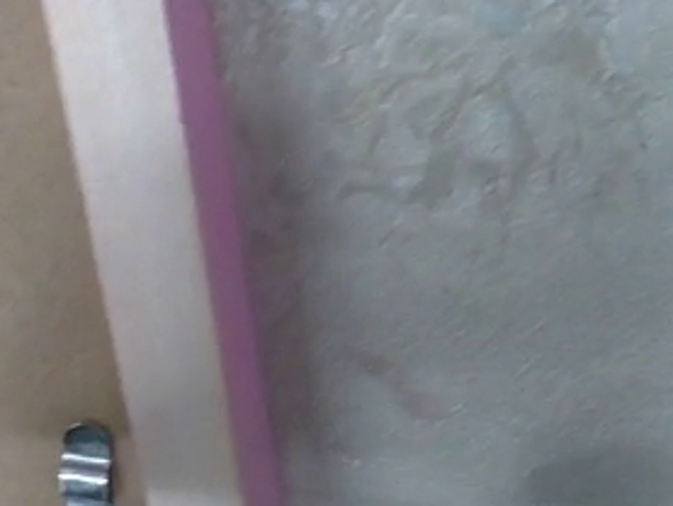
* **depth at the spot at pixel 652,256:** 14.8 cm.
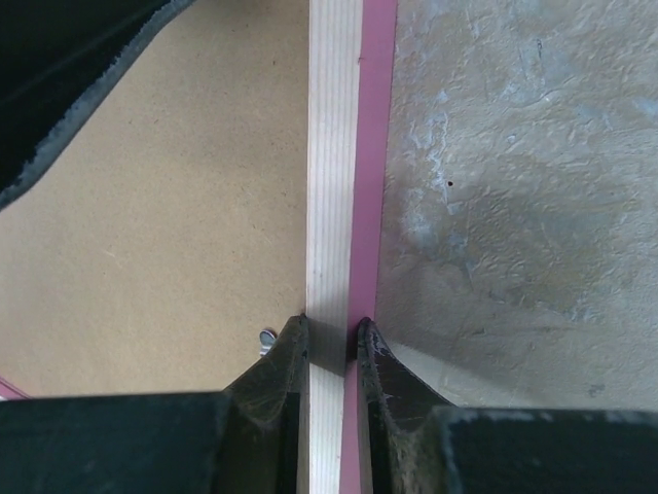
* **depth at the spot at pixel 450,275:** 13.4 cm.
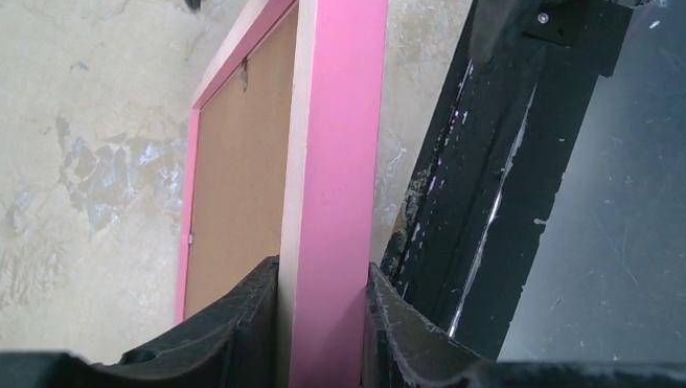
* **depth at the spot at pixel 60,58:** 42.9 cm.
